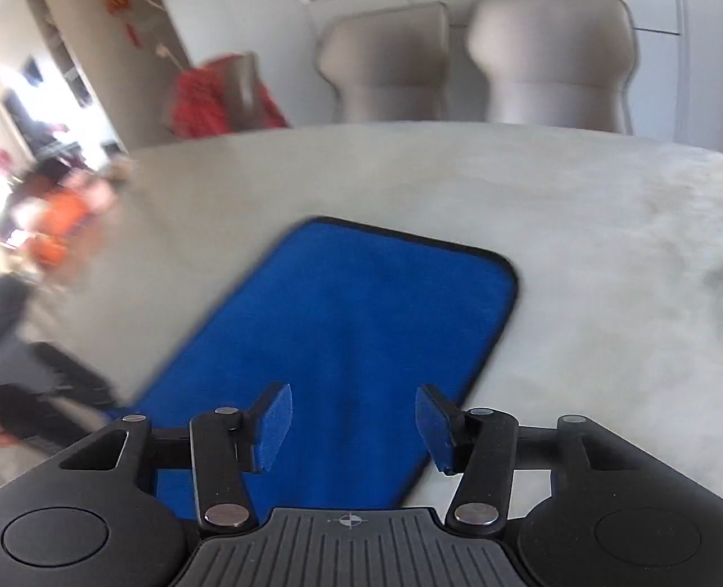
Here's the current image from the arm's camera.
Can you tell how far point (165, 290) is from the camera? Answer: 0.486 m.
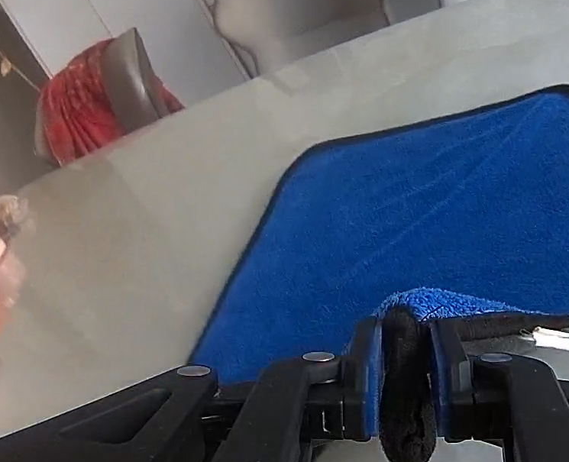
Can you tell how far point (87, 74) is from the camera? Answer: 1.351 m.
